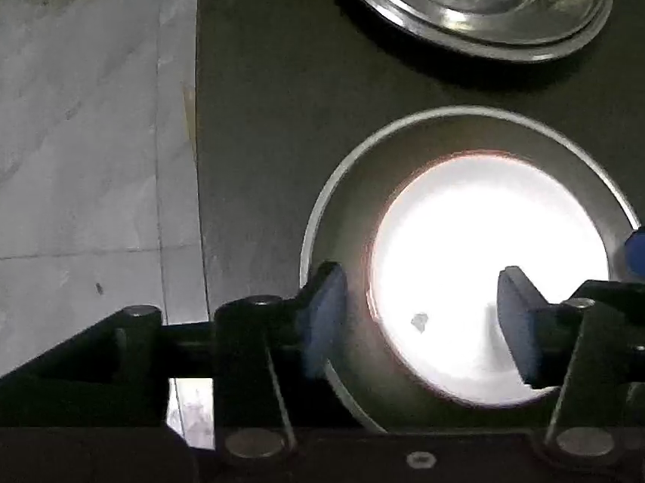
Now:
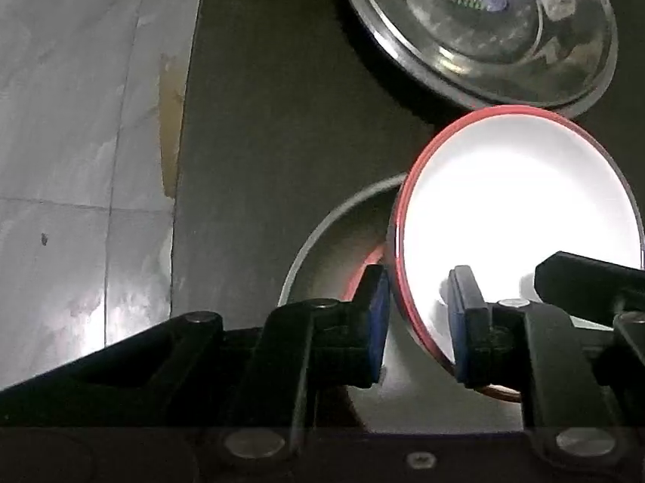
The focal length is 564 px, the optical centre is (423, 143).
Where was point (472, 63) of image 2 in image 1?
[473, 16]
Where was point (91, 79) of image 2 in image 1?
[121, 126]
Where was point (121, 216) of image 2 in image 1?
[172, 253]
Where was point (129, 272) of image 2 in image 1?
[187, 305]
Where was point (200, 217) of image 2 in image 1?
[222, 198]
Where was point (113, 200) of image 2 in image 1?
[163, 238]
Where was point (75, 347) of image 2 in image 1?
hidden
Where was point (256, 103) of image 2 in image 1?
[262, 84]
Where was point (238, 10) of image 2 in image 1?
[233, 3]
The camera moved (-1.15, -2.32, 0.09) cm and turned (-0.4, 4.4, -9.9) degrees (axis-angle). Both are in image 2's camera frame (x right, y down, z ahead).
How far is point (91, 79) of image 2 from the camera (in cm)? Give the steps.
Match in image 1: (121, 126)
Lens distortion: too large to triangulate
Depth: about 88.2 cm
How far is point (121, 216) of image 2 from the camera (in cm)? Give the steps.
Match in image 1: (172, 253)
Lens distortion: too large to triangulate
Depth: about 83.1 cm
